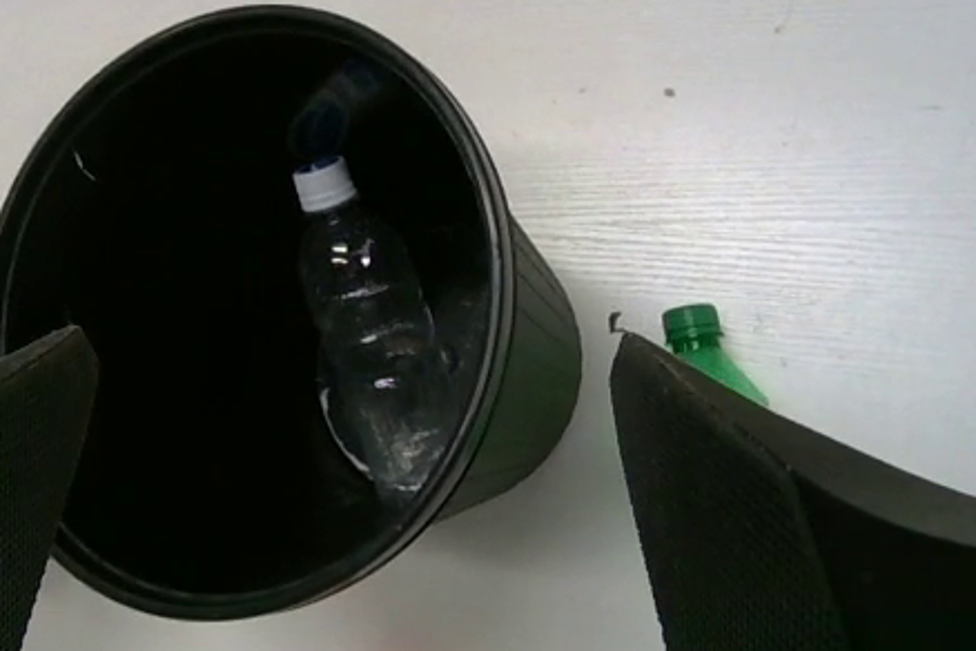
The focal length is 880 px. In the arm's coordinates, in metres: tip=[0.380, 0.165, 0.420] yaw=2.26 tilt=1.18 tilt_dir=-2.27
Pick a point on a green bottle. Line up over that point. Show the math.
Green bottle: pixel (689, 326)
Spot straight below the gripper: (656, 439)
Offset right in the picture ~ 0.026 m
Offset up in the picture ~ 0.060 m
Picture right, in the arm's axes = (cos(yaw), sin(yaw)) = (cos(2.26), sin(2.26)) = (-0.636, 0.772)
Picture up, in the arm's axes = (-sin(yaw), cos(yaw)) = (-0.772, -0.636)
Move = offset right * picture right + offset up * picture up = 0.026 * (-0.636, 0.772) + 0.060 * (-0.772, -0.636) = (-0.063, -0.018) m
Goal = tip + move = (0.380, 0.165) + (-0.063, -0.018) = (0.317, 0.147) m
Distance to move = sqrt((-0.063)**2 + (-0.018)**2) = 0.066 m
Lined up before the move (within 0.02 m)? 0.066 >= 0.02, so no
